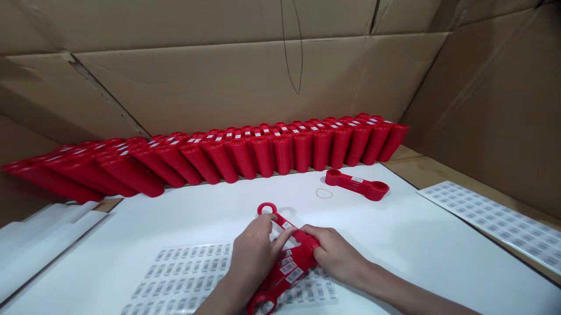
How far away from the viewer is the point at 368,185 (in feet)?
1.135

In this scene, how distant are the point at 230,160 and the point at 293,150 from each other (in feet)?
0.620

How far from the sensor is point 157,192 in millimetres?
439

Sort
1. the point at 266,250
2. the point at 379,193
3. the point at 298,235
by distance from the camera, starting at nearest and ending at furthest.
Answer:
1. the point at 266,250
2. the point at 298,235
3. the point at 379,193

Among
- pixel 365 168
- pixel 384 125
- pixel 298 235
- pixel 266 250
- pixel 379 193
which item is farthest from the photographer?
pixel 365 168

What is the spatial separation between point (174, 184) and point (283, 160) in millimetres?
365

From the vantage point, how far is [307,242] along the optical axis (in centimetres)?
23.1

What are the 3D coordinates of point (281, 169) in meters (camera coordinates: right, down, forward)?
(-0.013, 0.059, 0.462)

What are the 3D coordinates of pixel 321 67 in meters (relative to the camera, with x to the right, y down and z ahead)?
(0.108, -0.354, 0.424)

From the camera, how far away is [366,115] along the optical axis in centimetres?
51.1

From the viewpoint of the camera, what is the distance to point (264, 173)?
463 millimetres

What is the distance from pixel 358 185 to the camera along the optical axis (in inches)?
14.52

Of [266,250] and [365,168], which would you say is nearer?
[266,250]

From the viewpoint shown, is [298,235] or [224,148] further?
[224,148]

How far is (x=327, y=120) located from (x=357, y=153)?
18.5 cm

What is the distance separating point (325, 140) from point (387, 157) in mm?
261

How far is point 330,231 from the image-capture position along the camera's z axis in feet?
0.755

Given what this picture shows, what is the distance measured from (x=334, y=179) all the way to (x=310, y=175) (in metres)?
0.093

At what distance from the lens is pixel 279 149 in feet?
1.330

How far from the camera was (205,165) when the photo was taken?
41.8 centimetres

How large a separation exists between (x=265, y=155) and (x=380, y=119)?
1.373 ft

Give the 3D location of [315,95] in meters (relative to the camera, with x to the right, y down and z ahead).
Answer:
(0.102, -0.268, 0.472)

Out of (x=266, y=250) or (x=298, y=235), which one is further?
(x=298, y=235)
